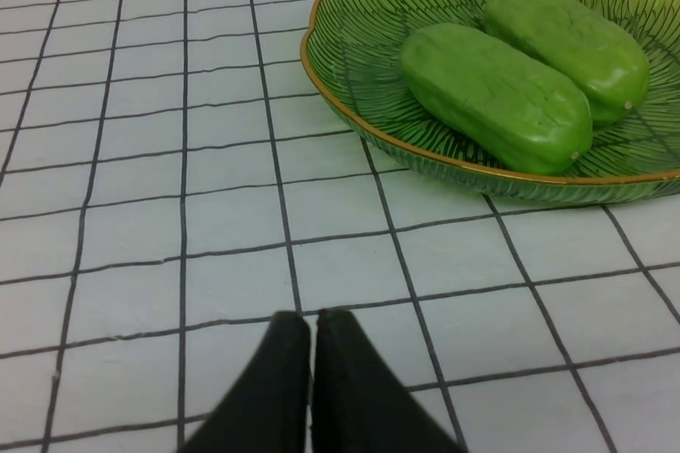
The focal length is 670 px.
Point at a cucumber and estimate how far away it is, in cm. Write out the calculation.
Location: (500, 97)
Edge pixels: (468, 136), (525, 54)
Apparent span = √((525 − 468)² + (136 − 54)²) = 100 px
Actual span ≈ 4.4 cm
Distance = focal length × actual span ÷ apparent span = 670 × 4.4 ÷ 100 = 29.5 cm
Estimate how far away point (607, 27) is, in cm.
32.7
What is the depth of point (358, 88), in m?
0.380
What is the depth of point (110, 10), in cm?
48.2
